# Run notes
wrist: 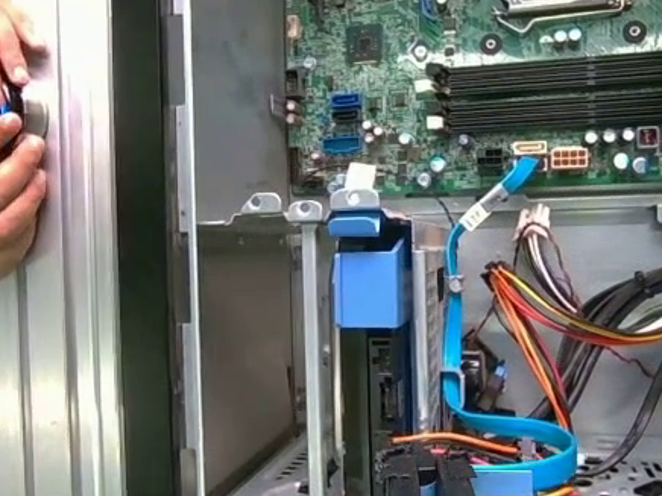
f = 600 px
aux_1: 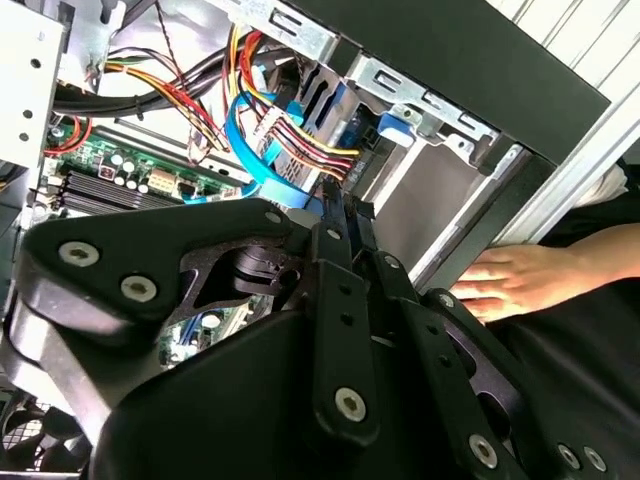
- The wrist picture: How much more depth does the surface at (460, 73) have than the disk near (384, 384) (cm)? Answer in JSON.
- {"estimate_cm": 12.2}
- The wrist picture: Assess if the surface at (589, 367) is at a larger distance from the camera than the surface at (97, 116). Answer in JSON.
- {"estimate": false}
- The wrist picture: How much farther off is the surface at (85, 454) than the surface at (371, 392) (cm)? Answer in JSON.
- {"estimate_cm": 22.2}
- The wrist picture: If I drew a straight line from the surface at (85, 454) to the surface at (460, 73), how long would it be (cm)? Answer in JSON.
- {"estimate_cm": 36.3}
